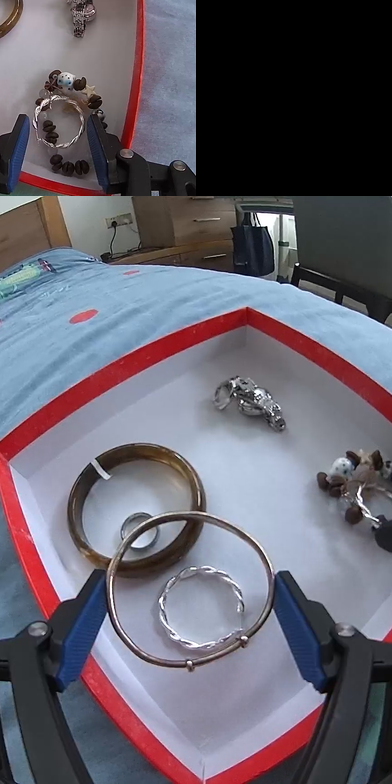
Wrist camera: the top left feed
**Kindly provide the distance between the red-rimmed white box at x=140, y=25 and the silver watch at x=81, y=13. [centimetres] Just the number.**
6

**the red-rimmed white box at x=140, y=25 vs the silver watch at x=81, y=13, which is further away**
silver watch

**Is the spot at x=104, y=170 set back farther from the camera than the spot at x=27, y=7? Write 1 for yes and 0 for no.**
0

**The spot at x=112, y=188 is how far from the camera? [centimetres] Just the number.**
7

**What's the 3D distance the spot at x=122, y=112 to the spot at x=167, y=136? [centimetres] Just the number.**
4

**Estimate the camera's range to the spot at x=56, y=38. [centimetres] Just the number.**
15

